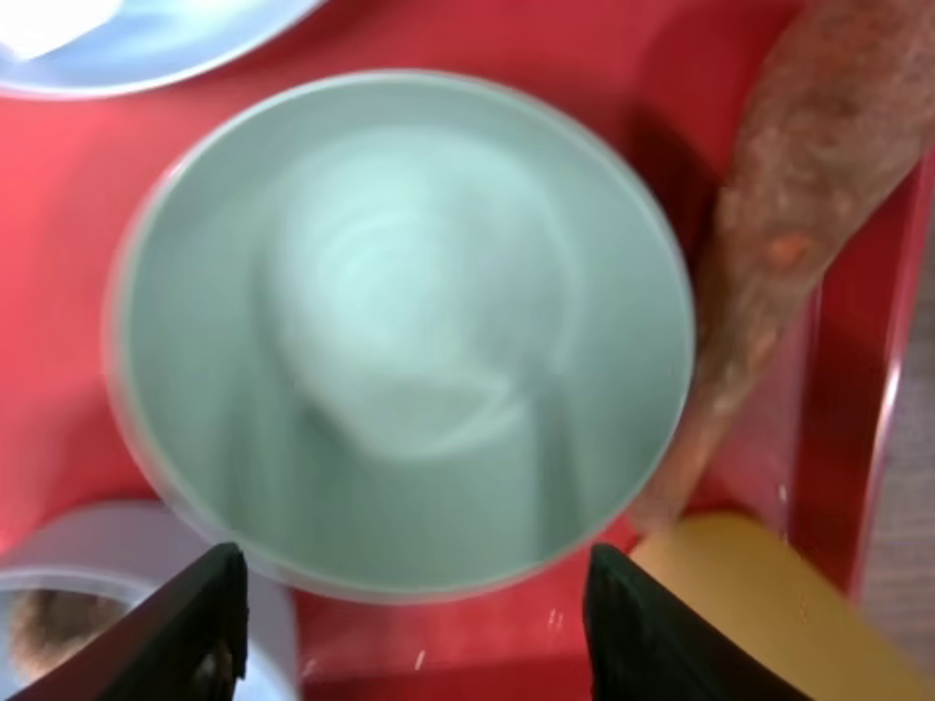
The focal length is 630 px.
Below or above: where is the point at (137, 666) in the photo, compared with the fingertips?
Below
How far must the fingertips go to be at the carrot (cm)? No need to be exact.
12cm
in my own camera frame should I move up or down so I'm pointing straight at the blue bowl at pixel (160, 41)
Up
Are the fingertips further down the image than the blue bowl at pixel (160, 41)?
Yes
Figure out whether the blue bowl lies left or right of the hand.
Left
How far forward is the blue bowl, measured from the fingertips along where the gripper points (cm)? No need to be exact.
9cm
